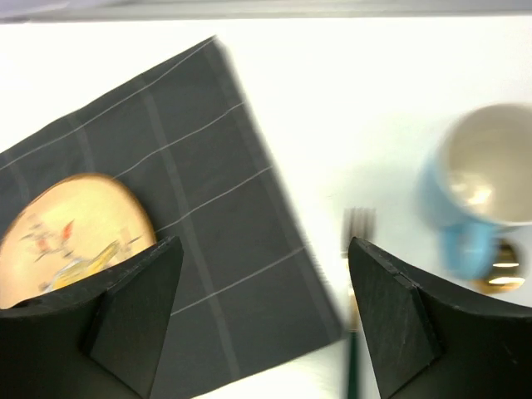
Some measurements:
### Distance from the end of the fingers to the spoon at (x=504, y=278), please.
roughly 8.9in

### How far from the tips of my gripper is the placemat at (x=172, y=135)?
roughly 10.8in

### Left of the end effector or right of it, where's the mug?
right

